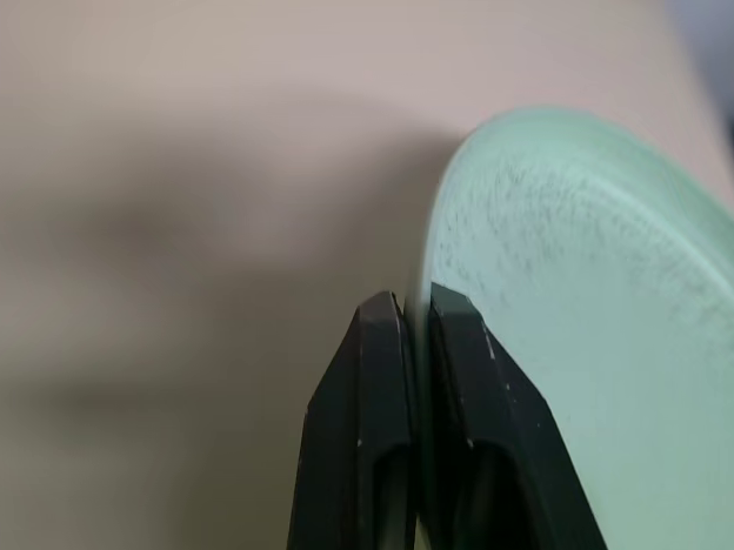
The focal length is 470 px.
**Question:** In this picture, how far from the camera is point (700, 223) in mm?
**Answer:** 190

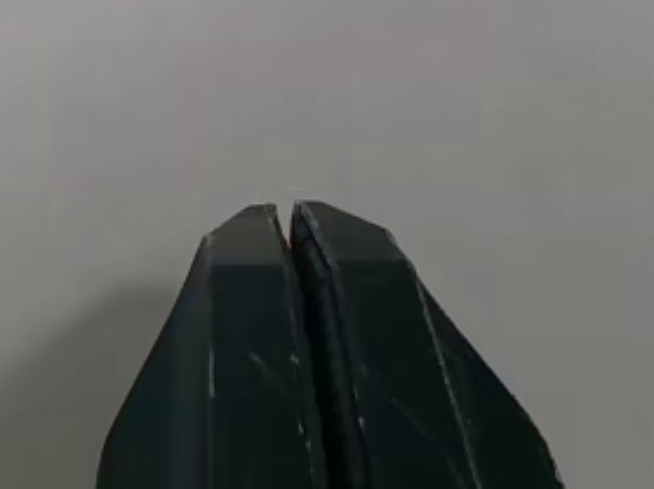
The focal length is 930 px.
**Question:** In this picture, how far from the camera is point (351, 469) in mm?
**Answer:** 63

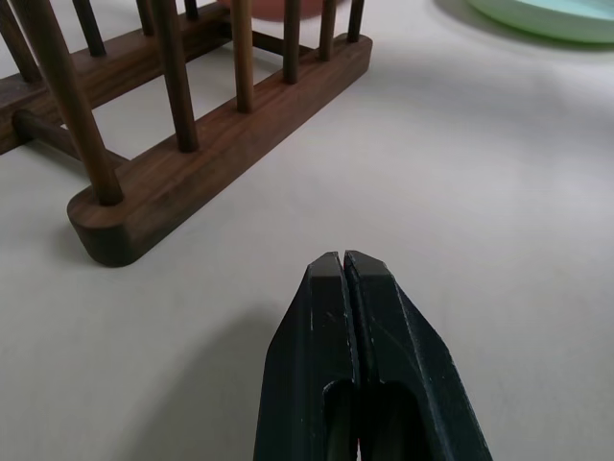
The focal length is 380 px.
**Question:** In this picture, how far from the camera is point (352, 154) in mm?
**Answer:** 185

